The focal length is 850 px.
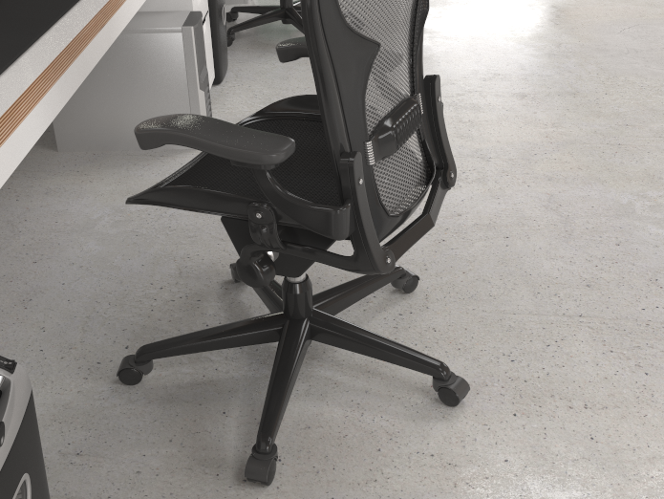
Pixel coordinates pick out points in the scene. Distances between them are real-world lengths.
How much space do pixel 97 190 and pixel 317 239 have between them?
136 centimetres

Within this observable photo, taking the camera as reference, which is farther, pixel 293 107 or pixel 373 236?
pixel 293 107

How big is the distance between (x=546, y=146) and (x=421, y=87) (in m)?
1.41

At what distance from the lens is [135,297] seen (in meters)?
2.26

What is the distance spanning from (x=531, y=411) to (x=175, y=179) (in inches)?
36.2

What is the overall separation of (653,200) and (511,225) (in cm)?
50

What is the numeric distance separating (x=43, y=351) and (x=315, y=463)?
77 centimetres

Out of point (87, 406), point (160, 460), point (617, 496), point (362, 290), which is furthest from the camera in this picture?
point (362, 290)

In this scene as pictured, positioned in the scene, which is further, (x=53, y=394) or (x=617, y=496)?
(x=53, y=394)

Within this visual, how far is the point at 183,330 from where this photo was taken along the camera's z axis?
2132 millimetres

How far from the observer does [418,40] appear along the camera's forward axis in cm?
166

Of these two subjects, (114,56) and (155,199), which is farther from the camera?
(114,56)

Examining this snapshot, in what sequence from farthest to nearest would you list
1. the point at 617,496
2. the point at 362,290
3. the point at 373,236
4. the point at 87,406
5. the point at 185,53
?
the point at 185,53 → the point at 362,290 → the point at 87,406 → the point at 617,496 → the point at 373,236

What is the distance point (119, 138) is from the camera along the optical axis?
3082mm

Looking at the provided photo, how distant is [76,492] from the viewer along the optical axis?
169 cm

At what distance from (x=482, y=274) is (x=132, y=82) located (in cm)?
145

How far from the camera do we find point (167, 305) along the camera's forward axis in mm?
2229

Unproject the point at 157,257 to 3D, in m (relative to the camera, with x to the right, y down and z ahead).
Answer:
(-0.50, 0.02, 2.44)

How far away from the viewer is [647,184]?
2759mm

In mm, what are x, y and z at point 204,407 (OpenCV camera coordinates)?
(-275, 342, 1884)

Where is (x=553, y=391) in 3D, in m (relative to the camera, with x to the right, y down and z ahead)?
(0.49, 0.32, 1.89)

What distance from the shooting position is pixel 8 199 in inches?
110

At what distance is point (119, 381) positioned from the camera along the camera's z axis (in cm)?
197
